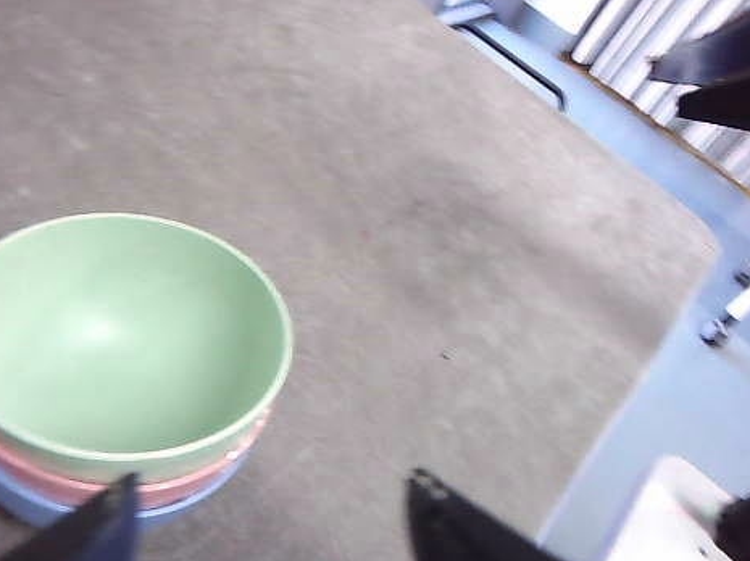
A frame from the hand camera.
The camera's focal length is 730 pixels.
(1) Is the gap between the fingertips and the green bowl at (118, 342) smaller than 200 millimetres?
Solution: No.
